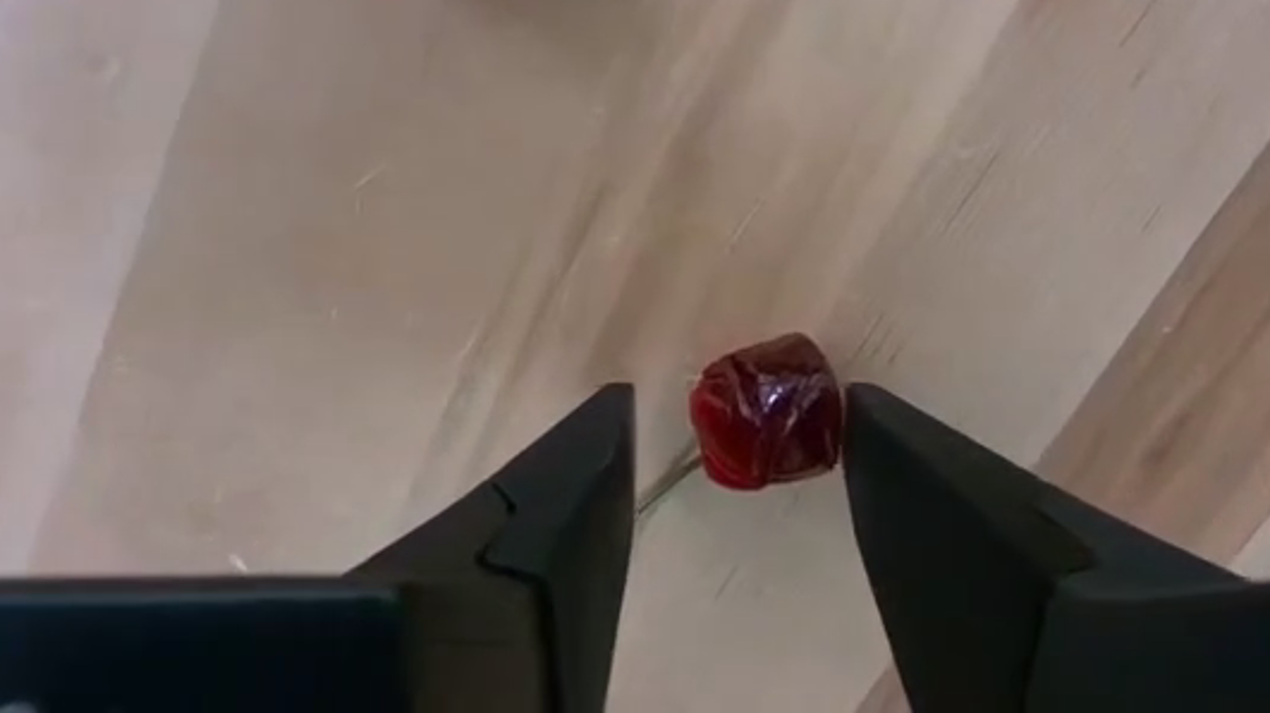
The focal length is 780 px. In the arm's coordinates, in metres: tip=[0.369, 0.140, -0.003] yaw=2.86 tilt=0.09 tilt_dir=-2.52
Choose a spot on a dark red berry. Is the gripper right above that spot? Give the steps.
Dark red berry: at (764, 410)
Spot straight below the gripper: (753, 423)
Offset right in the picture: about 0.001 m
Offset up in the picture: about 0.004 m
Picture right, in the arm's axes = (cos(yaw), sin(yaw)) = (cos(2.86), sin(2.86)) = (-0.961, 0.278)
Picture up, in the arm's axes = (-sin(yaw), cos(yaw)) = (-0.278, -0.961)
Move = offset right * picture right + offset up * picture up = 0.001 * (-0.961, 0.278) + 0.004 * (-0.278, -0.961) = (-0.002, -0.004) m
Target = tip + move = (0.369, 0.140) + (-0.002, -0.004) = (0.367, 0.136) m
Length of the move = sqrt((-0.002)^2 + (-0.004)^2) = 0.004 m
Lined up (within 0.02 m)? 0.004 < 0.02, so yes
